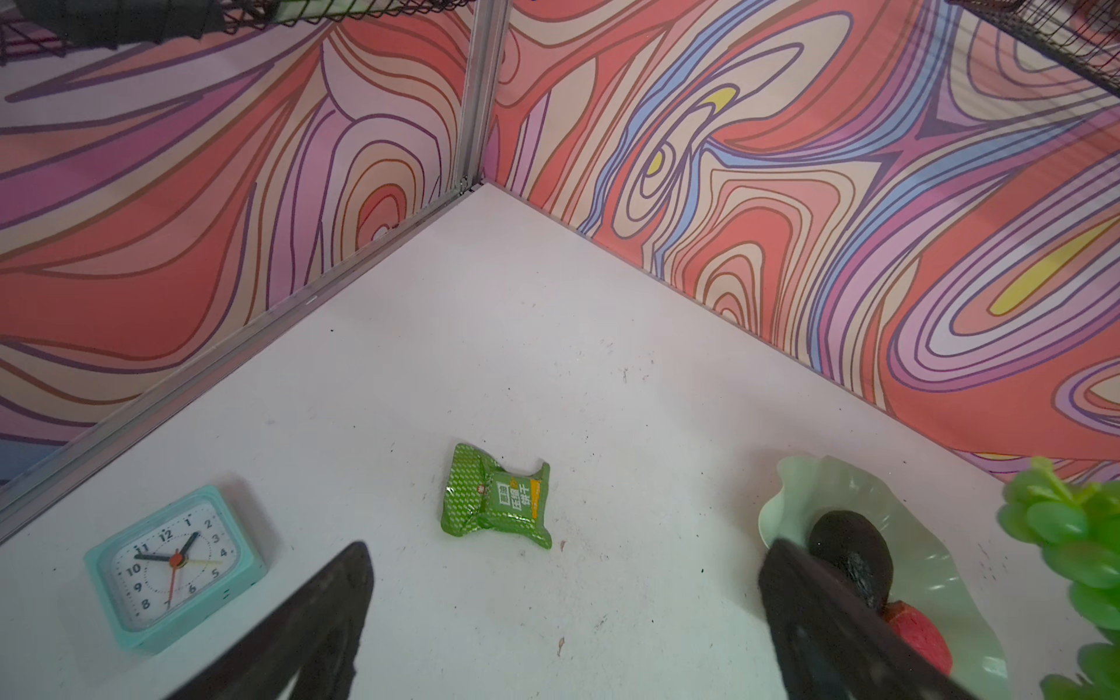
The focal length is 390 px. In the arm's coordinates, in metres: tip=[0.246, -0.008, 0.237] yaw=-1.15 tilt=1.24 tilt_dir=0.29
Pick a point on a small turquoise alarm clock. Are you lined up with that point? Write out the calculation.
Small turquoise alarm clock: pixel (173, 564)
Going straight down, the gripper lands at: (432, 674)
Gap right in the image ≈ -0.155 m
Gap up in the image ≈ 0.040 m
Image right, in the arm's axes = (cos(yaw), sin(yaw)) = (cos(-1.15), sin(-1.15)) = (0.408, -0.913)
Image up, in the arm's axes = (-sin(yaw), cos(yaw)) = (0.913, 0.408)
Move = gap right * image right + gap up * image up = -0.155 * (0.408, -0.913) + 0.040 * (0.913, 0.408) = (-0.027, 0.158) m
Target = tip + move = (0.246, -0.008) + (-0.027, 0.158) = (0.219, 0.150) m
Length of the move = sqrt((-0.027)^2 + 0.158^2) = 0.160 m
Lined up (within 0.02 m)? 0.160 >= 0.02, so no
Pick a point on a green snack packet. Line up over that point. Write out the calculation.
Green snack packet: pixel (497, 500)
Going straight down, the gripper lands at: (432, 674)
Gap right in the image ≈ 0.026 m
Gap up in the image ≈ 0.101 m
Image right, in the arm's axes = (cos(yaw), sin(yaw)) = (cos(-1.15), sin(-1.15)) = (0.408, -0.913)
Image up, in the arm's axes = (-sin(yaw), cos(yaw)) = (0.913, 0.408)
Move = gap right * image right + gap up * image up = 0.026 * (0.408, -0.913) + 0.101 * (0.913, 0.408) = (0.103, 0.017) m
Target = tip + move = (0.246, -0.008) + (0.103, 0.017) = (0.349, 0.009) m
Length of the move = sqrt(0.103^2 + 0.017^2) = 0.104 m
Lined up to begin with (within 0.02 m)? 0.104 >= 0.02, so no
